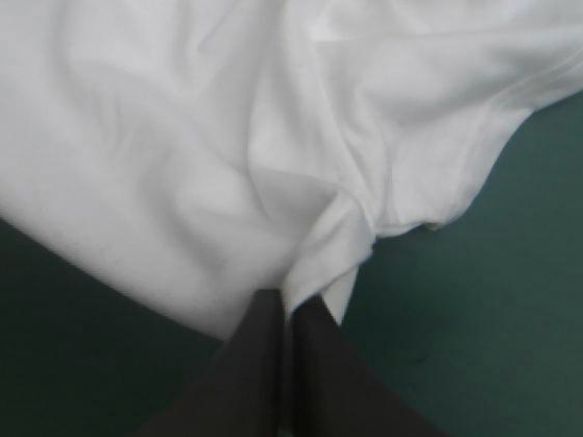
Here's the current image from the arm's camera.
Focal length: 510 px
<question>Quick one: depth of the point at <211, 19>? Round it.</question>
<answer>Its depth is about 20 centimeters.</answer>
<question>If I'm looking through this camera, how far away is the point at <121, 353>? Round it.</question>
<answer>It's about 21 centimeters away.</answer>
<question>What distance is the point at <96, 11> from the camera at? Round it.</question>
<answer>It's 19 centimeters away.</answer>
